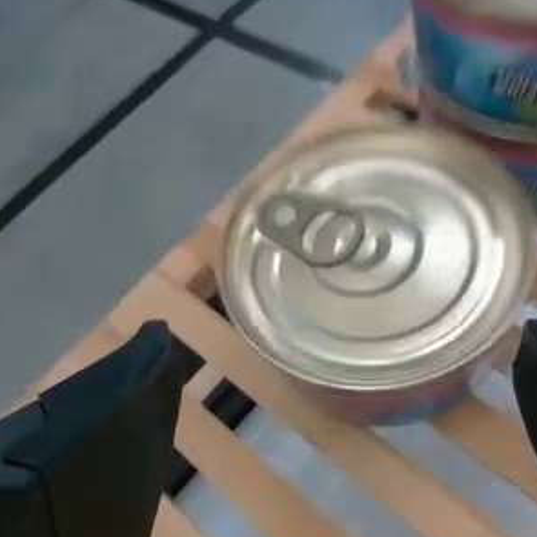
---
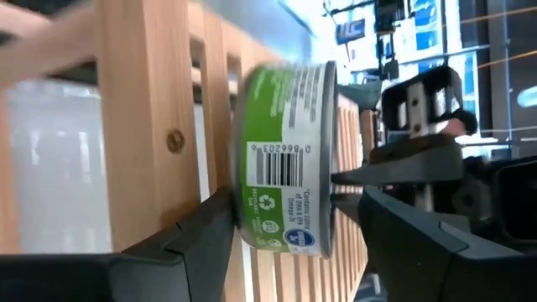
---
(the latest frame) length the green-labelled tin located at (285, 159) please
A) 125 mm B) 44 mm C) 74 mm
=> C)
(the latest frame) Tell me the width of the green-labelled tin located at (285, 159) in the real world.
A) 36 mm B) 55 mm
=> A)
